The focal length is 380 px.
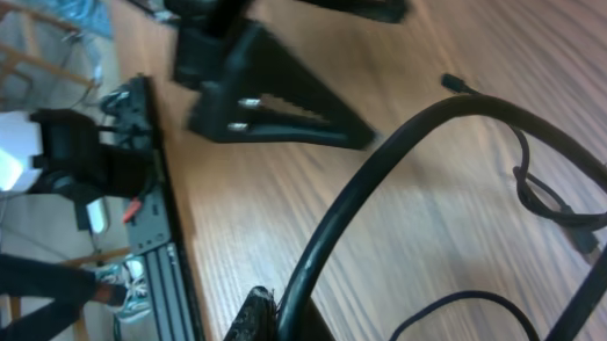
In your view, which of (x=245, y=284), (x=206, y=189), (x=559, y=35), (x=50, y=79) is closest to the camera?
(x=559, y=35)

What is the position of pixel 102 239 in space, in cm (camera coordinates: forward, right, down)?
(168.3, -91.8, 31.6)

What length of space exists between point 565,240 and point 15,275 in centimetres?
125.7

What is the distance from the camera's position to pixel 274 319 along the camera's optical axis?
0.077 m

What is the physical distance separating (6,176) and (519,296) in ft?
1.474

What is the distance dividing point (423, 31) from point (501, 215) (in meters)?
0.190

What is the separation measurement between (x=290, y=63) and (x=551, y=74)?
279 mm

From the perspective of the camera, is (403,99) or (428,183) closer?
(428,183)

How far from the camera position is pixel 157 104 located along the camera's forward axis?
52.6cm

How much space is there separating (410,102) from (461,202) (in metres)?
0.107

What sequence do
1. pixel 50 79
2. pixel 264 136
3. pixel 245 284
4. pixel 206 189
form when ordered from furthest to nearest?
1. pixel 50 79
2. pixel 206 189
3. pixel 245 284
4. pixel 264 136

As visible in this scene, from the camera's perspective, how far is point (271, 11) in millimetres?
465

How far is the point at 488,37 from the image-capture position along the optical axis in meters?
0.350

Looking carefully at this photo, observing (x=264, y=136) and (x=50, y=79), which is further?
(x=50, y=79)

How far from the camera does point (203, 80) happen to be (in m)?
0.176

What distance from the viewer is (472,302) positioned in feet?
1.055

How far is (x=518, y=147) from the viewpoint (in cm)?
32.6

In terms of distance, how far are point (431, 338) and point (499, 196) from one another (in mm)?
136

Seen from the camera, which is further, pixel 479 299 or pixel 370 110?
pixel 370 110

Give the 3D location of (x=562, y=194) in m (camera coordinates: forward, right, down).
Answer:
(0.307, 0.207, 0.019)

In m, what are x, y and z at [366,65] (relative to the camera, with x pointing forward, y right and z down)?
(0.398, 0.066, -0.110)

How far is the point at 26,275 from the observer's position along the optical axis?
1.039 meters

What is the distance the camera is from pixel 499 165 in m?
0.330
